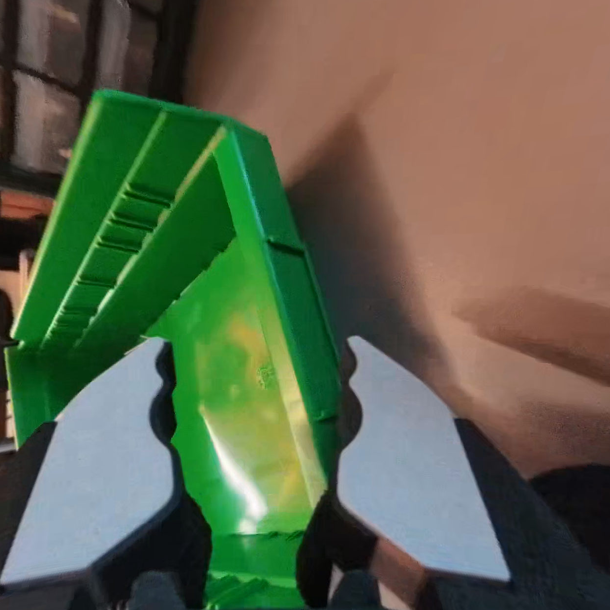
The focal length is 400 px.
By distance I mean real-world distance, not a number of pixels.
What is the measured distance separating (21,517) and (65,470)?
11 millimetres

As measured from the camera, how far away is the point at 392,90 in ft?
0.64

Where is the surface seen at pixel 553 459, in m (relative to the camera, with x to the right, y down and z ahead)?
(0.083, 0.054, 0.137)

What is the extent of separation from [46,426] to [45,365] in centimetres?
30.9

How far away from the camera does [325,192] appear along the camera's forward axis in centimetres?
21.7

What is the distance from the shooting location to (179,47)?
310mm

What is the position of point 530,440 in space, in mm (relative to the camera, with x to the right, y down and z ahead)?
(77, 49, 142)

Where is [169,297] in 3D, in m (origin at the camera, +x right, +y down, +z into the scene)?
(-0.103, -0.002, 0.294)

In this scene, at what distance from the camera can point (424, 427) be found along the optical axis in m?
0.09

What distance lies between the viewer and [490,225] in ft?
0.53

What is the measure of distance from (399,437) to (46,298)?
0.27m

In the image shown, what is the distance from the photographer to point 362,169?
0.20 metres

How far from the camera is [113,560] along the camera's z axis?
0.176 ft

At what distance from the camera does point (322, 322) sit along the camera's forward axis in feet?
0.55

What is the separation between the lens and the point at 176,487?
2.64 inches
